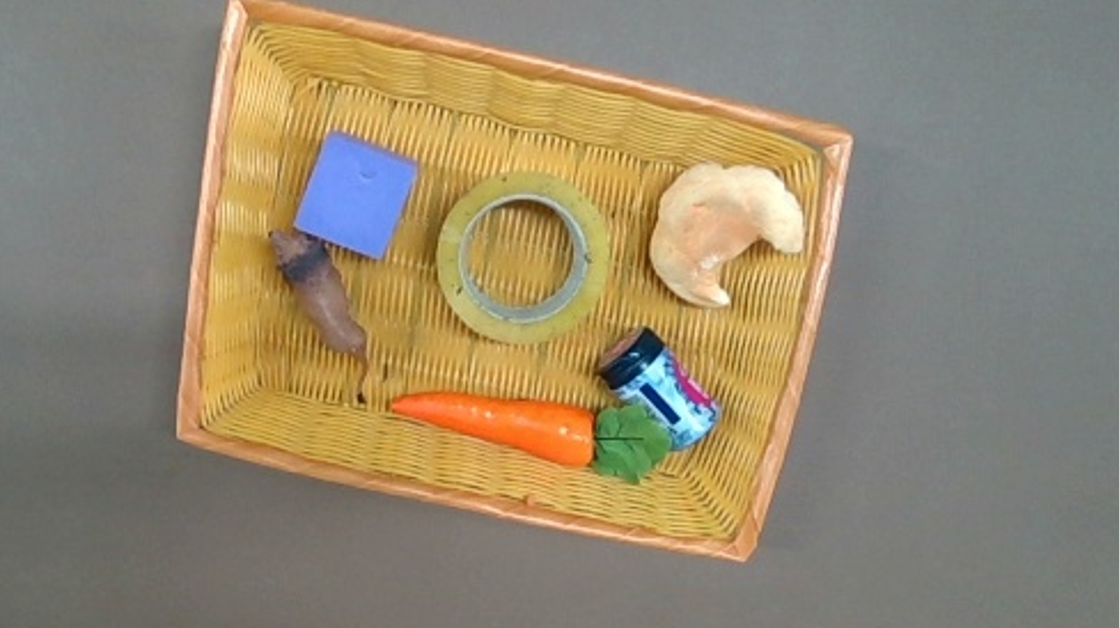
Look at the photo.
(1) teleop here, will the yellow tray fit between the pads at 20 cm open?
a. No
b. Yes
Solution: a
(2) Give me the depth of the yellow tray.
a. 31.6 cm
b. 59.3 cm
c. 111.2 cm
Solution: b
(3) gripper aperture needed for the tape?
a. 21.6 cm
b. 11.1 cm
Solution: b
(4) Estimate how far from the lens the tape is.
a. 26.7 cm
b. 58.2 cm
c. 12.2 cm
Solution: b
